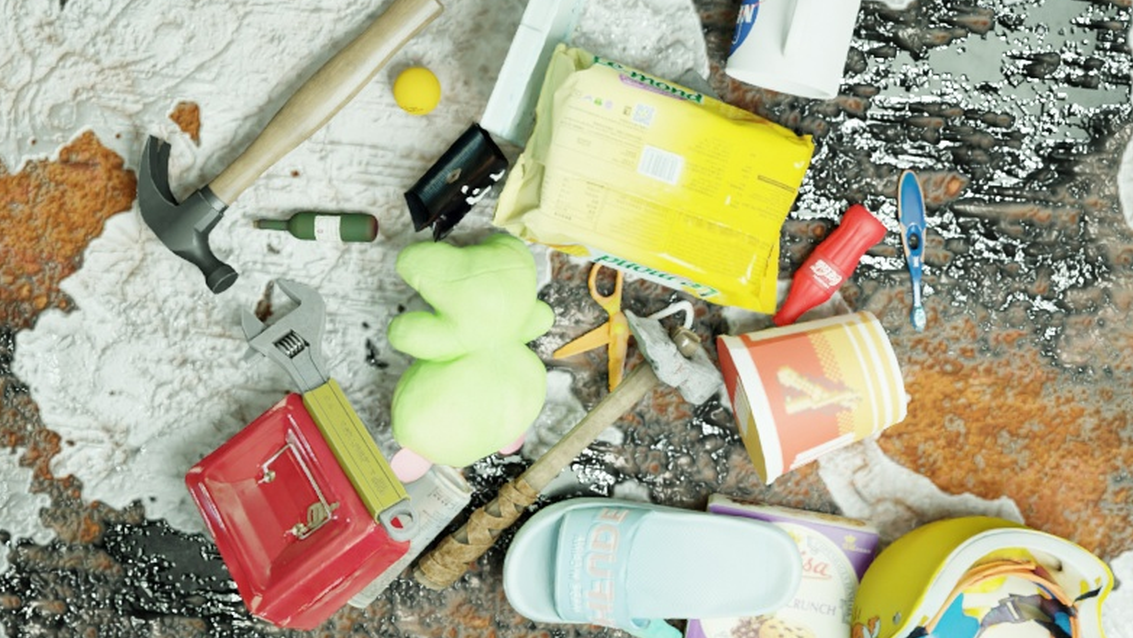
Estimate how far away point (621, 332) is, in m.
1.122
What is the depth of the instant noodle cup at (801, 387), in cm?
107.4
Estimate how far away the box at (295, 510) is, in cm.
109.2
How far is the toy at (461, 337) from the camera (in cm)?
108.1
